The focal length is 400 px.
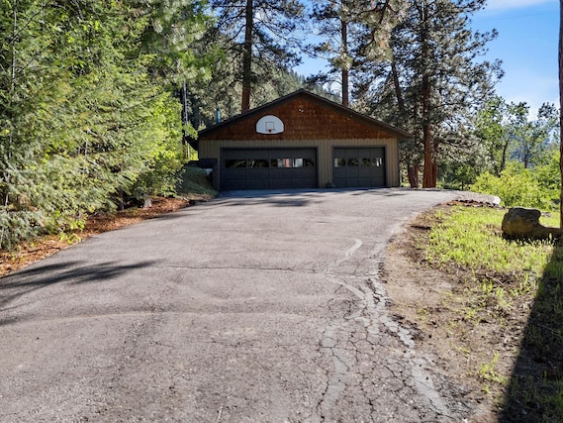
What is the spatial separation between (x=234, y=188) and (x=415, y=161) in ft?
41.1

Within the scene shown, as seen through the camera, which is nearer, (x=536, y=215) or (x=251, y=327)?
(x=251, y=327)

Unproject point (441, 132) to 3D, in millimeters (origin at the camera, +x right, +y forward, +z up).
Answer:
(9736, 24386, 4808)

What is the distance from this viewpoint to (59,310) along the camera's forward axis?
12.2 feet

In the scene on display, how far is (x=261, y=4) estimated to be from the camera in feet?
76.2

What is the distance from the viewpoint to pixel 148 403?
7.35ft

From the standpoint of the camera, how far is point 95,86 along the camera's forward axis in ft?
22.3

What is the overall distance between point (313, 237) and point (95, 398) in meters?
4.62

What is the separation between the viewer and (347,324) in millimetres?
3245

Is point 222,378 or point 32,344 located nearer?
point 222,378

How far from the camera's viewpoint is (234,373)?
2.52m

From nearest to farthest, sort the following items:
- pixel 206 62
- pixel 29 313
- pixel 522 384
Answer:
1. pixel 522 384
2. pixel 29 313
3. pixel 206 62

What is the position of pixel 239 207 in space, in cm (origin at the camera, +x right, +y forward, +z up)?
(-114, 1099, 11)

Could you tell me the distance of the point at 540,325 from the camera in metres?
3.17

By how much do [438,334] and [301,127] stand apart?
1750 centimetres

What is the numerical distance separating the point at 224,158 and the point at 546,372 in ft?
58.1

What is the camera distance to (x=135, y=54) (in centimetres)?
1023

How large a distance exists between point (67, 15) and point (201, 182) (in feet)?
37.2

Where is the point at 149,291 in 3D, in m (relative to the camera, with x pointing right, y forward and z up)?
(-1.35, 4.11, -0.82)

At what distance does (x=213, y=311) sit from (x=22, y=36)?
4.27 m

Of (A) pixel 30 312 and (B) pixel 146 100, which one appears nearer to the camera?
(A) pixel 30 312

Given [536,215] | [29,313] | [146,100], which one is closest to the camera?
[29,313]

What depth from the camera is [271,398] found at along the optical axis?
2.25 meters
